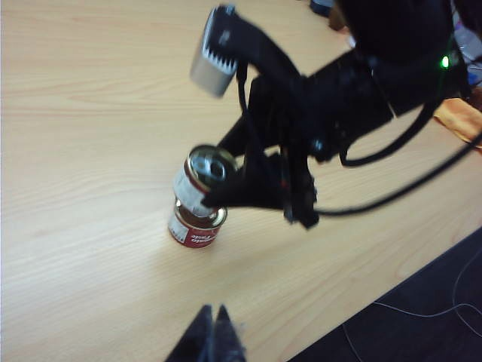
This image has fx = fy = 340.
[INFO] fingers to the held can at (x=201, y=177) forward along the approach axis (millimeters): 187
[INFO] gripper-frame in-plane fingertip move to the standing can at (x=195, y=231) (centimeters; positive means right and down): [-4, 12]
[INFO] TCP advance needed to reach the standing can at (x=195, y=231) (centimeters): 20
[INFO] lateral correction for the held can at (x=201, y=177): left
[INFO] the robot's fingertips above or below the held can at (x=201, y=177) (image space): below
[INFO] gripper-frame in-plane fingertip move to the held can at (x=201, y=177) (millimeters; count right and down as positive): [-31, 56]
